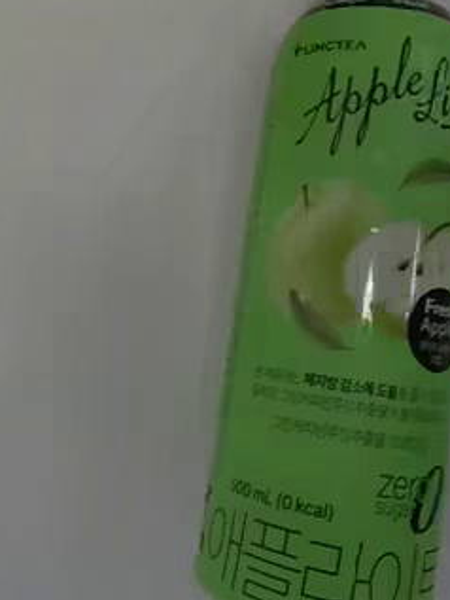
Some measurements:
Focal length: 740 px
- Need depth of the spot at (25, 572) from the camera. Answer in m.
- About 0.259 m
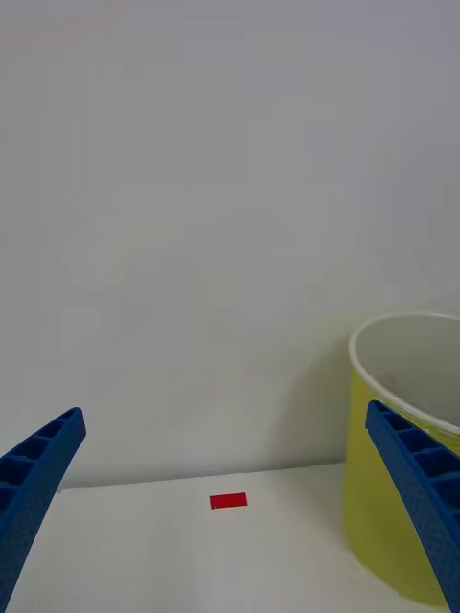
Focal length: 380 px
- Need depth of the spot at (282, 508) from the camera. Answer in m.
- About 0.456 m
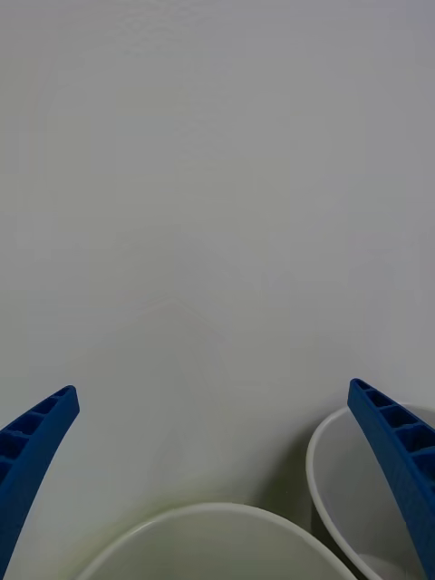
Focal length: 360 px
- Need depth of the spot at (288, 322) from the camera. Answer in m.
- About 0.324 m
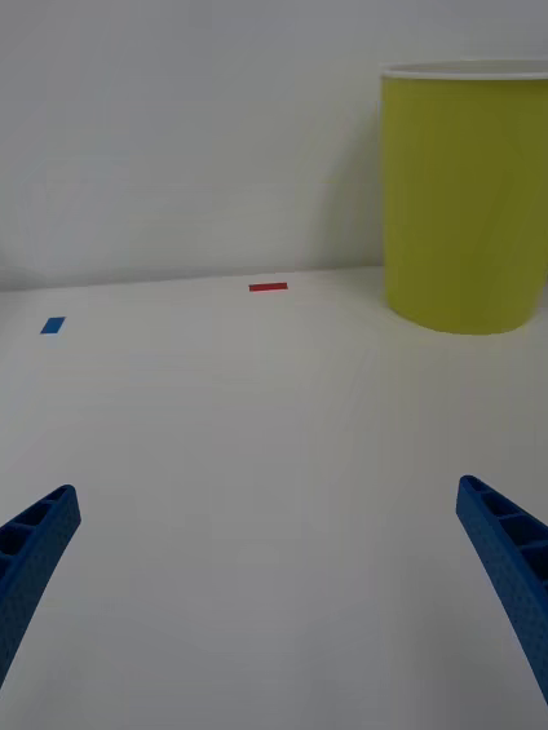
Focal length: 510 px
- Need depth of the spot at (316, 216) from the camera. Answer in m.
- About 0.608 m
